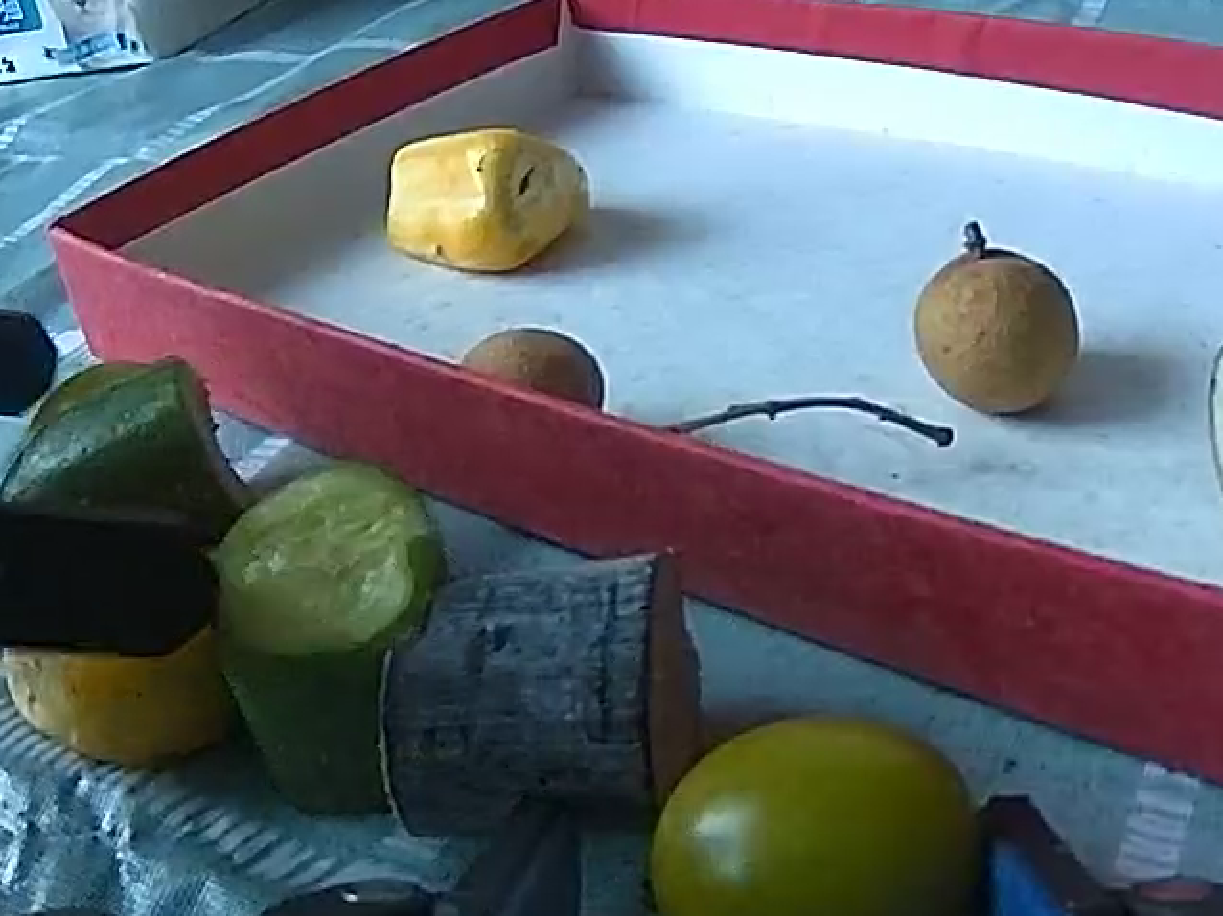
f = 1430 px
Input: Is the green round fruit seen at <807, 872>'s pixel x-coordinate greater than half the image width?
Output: Yes
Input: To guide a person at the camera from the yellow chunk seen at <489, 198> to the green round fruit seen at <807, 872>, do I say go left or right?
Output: Right
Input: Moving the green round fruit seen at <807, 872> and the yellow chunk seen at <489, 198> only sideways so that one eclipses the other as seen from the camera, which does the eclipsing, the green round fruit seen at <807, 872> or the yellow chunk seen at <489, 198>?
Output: The green round fruit
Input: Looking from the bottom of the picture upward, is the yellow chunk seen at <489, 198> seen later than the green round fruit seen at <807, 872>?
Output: Yes
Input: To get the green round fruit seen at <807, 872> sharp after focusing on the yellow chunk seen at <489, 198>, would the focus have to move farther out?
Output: No
